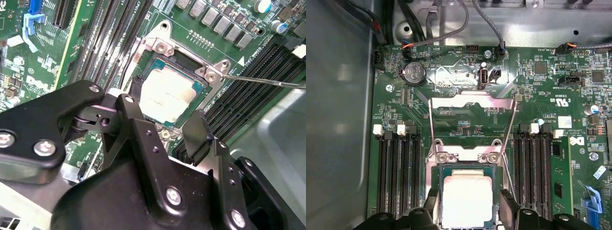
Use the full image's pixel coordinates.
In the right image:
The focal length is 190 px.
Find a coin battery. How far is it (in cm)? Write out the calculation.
Position in the image: (412, 74)
Edges: (406, 65), (423, 82)
Size in pixels = √((423 − 406)² + (82 − 65)²) = 24 px
Real size ≈ 2.3 cm
Distance = focal length × real size ÷ size in pixels = 190 × 2.3 ÷ 24 = 18.2 cm
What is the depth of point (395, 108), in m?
0.18
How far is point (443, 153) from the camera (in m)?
0.17
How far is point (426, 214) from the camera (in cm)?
10.1
